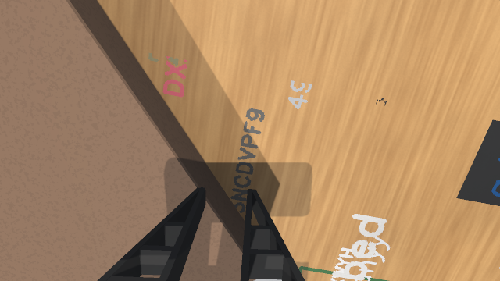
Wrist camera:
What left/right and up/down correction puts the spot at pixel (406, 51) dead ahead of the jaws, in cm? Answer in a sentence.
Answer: Before approaching the spot at pixel (406, 51), the arm must first move 8.5 cm right and 5.3 cm up.
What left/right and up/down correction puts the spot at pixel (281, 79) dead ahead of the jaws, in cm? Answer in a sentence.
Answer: Before approaching the spot at pixel (281, 79), the arm must first move 2.4 cm right and 3.9 cm up.
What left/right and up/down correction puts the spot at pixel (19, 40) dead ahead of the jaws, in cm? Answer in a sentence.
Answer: Before approaching the spot at pixel (19, 40), the arm must first move 8.4 cm left and 5.6 cm up.
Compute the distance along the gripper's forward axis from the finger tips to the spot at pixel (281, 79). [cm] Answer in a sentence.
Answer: Only counting the approach direction, the spot at pixel (281, 79) is forward of the fingertip plane by 5.5 cm.
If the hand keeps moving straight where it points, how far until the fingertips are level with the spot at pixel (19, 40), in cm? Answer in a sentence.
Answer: The fingertips would draw even with the spot at pixel (19, 40) after a forward move of 2.3 cm.
